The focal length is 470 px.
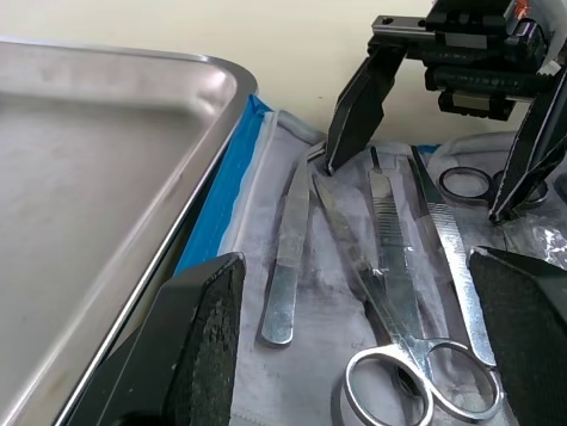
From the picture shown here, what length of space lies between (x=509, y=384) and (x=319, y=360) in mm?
62

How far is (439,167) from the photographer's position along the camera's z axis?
0.695ft

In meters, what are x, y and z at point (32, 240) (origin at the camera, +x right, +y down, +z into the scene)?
(-0.102, 0.011, 0.196)

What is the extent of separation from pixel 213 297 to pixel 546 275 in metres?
0.054

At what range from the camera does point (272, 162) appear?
0.210 meters

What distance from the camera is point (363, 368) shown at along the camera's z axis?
133 mm

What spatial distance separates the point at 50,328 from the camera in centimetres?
15.8

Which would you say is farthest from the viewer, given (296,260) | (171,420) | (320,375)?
(296,260)

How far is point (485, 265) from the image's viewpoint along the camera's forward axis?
0.091m

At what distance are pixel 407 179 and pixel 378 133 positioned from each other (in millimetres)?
49

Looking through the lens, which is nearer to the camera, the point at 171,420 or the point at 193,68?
the point at 171,420

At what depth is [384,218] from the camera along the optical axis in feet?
0.605

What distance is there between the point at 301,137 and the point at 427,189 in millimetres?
68

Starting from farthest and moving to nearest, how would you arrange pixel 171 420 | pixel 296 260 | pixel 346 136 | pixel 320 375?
pixel 346 136
pixel 296 260
pixel 320 375
pixel 171 420

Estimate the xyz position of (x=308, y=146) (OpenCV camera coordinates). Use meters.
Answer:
(0.012, -0.032, 0.229)

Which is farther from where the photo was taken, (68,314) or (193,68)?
(193,68)

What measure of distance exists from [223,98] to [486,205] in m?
0.150

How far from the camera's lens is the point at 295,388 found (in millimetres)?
128

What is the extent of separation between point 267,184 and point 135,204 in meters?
0.059

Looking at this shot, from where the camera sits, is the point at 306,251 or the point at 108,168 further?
the point at 108,168

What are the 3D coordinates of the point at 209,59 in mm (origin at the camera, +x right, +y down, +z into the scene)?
(-41, -86, 267)

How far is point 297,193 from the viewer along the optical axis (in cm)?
19.9

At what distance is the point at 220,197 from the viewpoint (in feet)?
0.586
